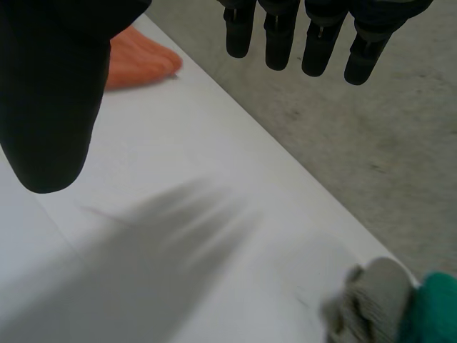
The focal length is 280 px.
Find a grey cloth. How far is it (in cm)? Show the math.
Position in the image: (378, 292)
Endpoints: (343, 293), (402, 315)
Span in pixels = √((402 − 343)² + (315 − 293)²) = 63 px
Actual span ≈ 5.8 cm
Depth = focal length × actual span ÷ span in pixels = 280 × 5.8 ÷ 63 = 25.8 cm
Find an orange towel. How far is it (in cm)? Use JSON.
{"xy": [140, 62], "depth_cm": 43.4}
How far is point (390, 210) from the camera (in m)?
0.59
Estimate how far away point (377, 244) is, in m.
0.59
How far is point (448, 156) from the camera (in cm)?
52.8
